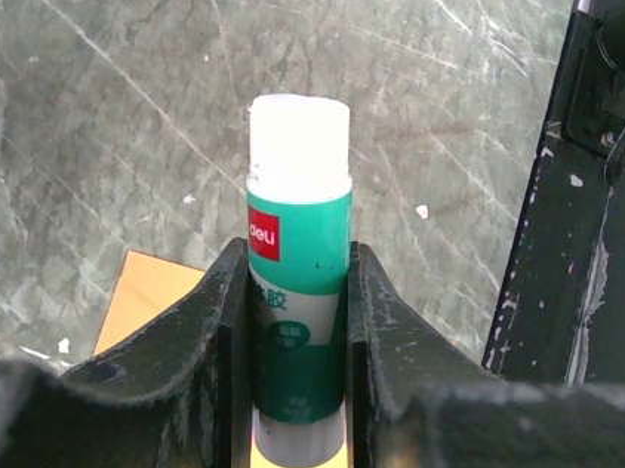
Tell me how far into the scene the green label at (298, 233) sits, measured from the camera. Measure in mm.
approximately 111mm
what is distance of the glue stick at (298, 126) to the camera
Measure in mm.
approximately 105mm
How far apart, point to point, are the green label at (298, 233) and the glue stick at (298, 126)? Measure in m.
approximately 0.02m
